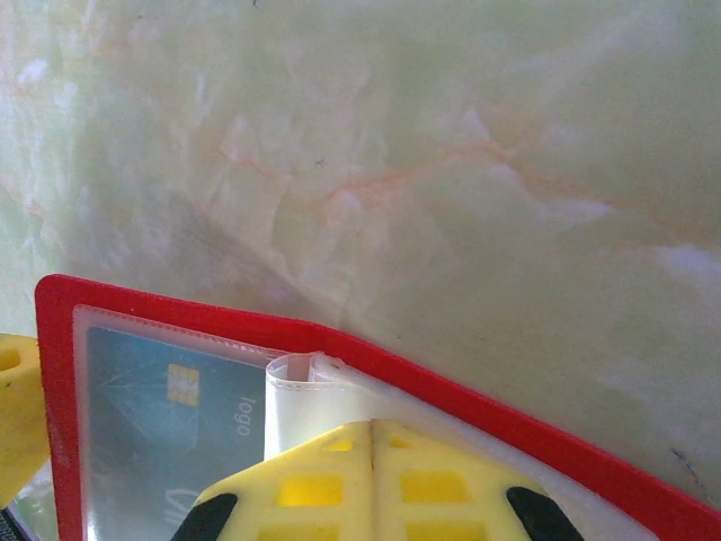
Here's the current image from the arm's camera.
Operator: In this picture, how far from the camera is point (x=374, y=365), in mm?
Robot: 98 mm
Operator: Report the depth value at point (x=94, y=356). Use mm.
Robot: 115 mm
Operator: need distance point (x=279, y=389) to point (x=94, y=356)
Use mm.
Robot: 55 mm
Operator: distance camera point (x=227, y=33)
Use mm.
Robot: 113 mm
